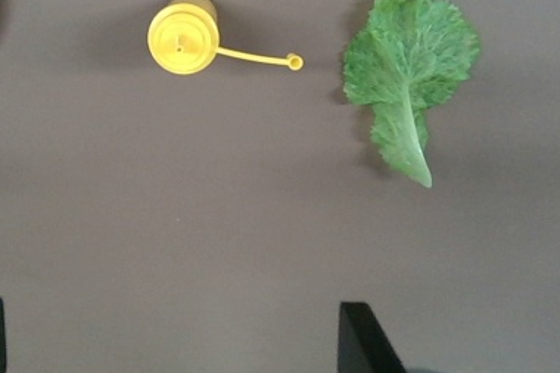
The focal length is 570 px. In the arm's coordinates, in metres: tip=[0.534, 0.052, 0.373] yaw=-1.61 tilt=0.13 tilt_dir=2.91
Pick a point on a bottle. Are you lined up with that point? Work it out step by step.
Bottle: at (183, 33)
Going straight down, the gripper lands at: (209, 71)
Offset right in the picture ~ -0.012 m
Offset up in the picture ~ 0.055 m
Picture right, in the arm's axes = (cos(yaw), sin(yaw)) = (cos(-1.61), sin(-1.61)) = (-0.039, -0.999)
Picture up, in the arm's axes = (-sin(yaw), cos(yaw)) = (0.999, -0.039)
Move = offset right * picture right + offset up * picture up = -0.012 * (-0.039, -0.999) + 0.055 * (0.999, -0.039) = (0.055, 0.010) m
Goal = tip + move = (0.534, 0.052) + (0.055, 0.010) = (0.589, 0.062) m
Length of the move = sqrt(0.055**2 + 0.010**2) = 0.056 m
Lined up (within 0.02 m)? 0.056 >= 0.02, so no
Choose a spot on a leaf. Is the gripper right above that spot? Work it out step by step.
Leaf: at (411, 62)
Going straight down, the gripper lands at: (209, 71)
Offset right in the picture ~ 0.179 m
Offset up in the picture ~ 0.012 m
Picture right, in the arm's axes = (cos(yaw), sin(yaw)) = (cos(-1.61), sin(-1.61)) = (-0.039, -0.999)
Picture up, in the arm's axes = (-sin(yaw), cos(yaw)) = (0.999, -0.039)
Move = offset right * picture right + offset up * picture up = 0.179 * (-0.039, -0.999) + 0.012 * (0.999, -0.039) = (0.005, -0.179) m
Goal = tip + move = (0.534, 0.052) + (0.005, -0.179) = (0.539, -0.127) m
Length of the move = sqrt(0.005**2 + (-0.179)**2) = 0.179 m
Lined up (within 0.02 m)? 0.179 >= 0.02, so no
